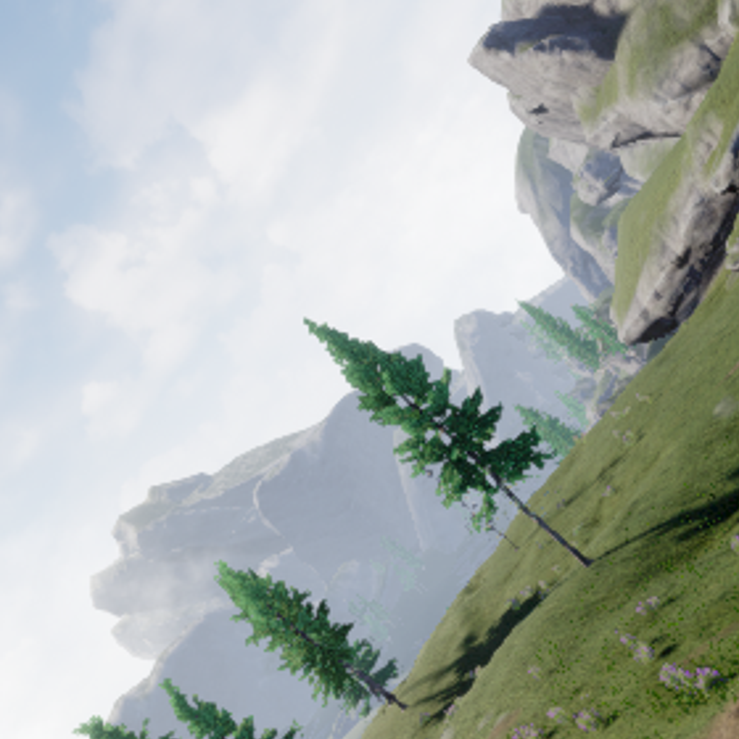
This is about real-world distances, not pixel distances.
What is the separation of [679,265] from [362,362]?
32.7m

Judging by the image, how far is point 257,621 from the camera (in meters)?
46.5

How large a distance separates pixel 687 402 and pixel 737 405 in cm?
549

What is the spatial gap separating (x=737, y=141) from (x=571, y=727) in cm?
4022

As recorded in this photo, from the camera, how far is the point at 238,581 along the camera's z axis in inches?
1814

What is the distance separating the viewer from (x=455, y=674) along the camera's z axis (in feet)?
146

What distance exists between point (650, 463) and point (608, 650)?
17.8 meters

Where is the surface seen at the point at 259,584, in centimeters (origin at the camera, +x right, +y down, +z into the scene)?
(-636, 1248, 4643)

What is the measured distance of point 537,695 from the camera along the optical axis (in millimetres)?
26848

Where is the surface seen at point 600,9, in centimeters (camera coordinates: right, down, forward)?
(1877, -2909, 7784)

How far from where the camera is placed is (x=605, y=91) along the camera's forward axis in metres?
79.7

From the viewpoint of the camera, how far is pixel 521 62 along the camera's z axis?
82521mm

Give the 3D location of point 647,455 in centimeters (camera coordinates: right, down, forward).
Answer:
(1351, 461, 4263)

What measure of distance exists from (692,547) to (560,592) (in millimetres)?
6209

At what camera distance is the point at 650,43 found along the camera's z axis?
7238 centimetres

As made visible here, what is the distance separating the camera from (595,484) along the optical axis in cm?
4728

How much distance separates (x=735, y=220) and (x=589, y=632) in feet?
122

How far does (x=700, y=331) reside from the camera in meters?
50.8
